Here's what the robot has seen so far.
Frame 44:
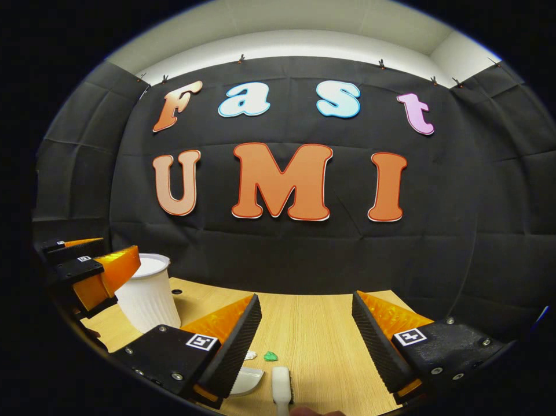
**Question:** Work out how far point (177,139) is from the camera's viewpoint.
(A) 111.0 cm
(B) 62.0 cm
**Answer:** (B)

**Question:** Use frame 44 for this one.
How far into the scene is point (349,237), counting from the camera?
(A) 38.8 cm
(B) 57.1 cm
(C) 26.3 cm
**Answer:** (B)

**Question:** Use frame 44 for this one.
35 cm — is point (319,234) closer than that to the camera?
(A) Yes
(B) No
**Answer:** (B)

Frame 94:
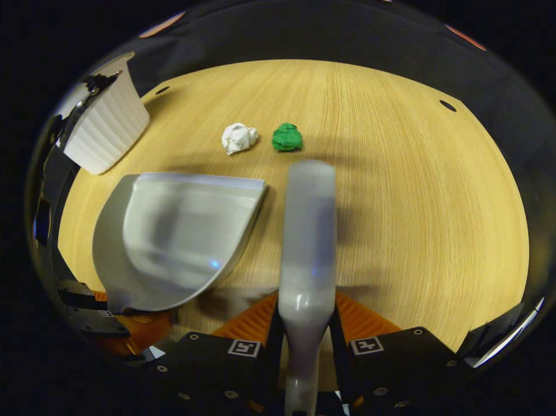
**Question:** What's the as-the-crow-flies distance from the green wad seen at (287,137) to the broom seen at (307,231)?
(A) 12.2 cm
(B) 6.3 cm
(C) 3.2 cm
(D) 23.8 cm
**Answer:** (A)

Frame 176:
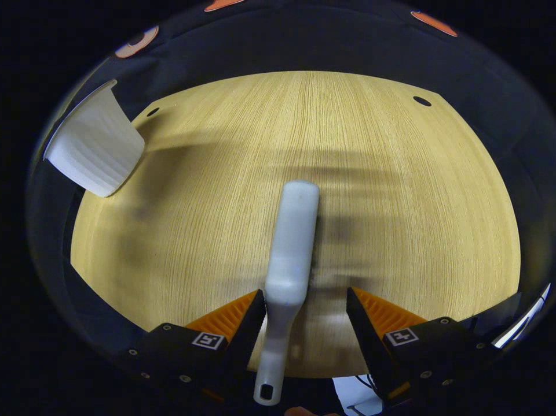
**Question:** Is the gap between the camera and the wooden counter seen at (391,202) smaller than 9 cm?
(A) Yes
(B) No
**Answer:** (B)

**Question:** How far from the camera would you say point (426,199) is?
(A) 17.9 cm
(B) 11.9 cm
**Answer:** (A)

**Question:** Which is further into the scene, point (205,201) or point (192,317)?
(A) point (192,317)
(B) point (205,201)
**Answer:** (B)

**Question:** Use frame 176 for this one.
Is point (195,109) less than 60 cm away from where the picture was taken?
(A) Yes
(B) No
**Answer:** (A)

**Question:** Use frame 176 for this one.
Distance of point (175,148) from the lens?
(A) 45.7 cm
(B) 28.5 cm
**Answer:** (B)

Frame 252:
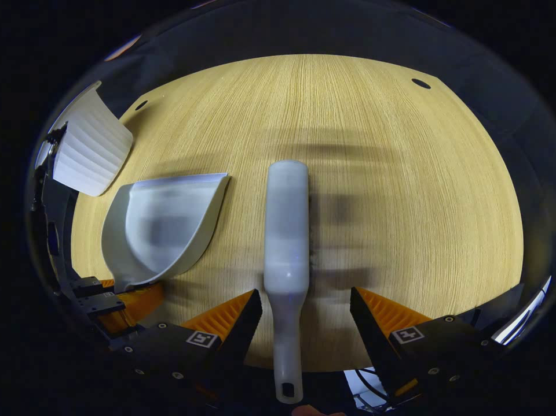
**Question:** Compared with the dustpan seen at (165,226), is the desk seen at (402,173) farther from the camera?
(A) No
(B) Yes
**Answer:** (A)

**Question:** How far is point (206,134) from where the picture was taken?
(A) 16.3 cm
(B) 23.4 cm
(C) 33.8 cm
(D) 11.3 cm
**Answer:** (B)

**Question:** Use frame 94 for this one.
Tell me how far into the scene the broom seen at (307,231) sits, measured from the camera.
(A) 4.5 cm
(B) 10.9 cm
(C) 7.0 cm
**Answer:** (B)

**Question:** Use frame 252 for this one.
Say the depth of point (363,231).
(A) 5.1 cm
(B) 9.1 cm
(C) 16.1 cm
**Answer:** (C)

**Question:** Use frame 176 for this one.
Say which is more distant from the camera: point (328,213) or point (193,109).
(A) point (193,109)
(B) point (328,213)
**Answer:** (A)

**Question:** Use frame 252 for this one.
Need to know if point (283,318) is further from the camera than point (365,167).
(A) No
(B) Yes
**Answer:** (A)

